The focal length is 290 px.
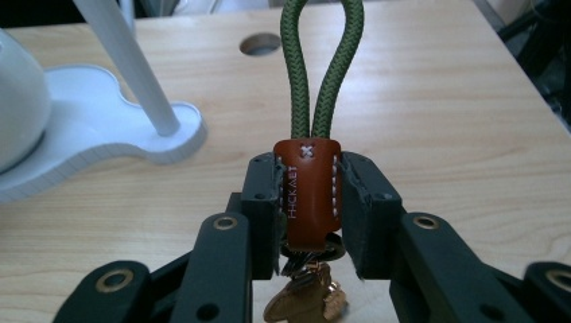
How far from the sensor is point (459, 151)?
0.715 ft

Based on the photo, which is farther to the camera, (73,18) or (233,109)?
(73,18)

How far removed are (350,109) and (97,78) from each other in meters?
0.26

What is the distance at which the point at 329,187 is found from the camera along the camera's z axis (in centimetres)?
8.9

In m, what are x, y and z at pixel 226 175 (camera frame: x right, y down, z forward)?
(-0.045, 0.011, 0.226)

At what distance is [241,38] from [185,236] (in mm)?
249

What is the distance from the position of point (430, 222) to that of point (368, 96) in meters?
0.21

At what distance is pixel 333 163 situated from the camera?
0.09 m

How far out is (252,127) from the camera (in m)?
0.26

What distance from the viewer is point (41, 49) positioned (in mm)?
384

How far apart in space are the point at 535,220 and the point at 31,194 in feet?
1.20

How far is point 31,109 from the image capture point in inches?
8.55

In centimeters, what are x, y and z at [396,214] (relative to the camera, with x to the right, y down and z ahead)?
(2.7, 1.3, 7.1)

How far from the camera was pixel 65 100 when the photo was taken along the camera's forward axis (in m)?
0.29

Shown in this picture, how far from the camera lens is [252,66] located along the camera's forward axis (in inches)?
12.25

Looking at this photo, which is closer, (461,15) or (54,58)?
(461,15)

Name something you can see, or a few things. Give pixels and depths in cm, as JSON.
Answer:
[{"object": "keychain", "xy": [306, 193], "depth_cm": 8.8}, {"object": "upright post", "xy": [127, 69], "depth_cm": 19.3}]

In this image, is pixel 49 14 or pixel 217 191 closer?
pixel 217 191
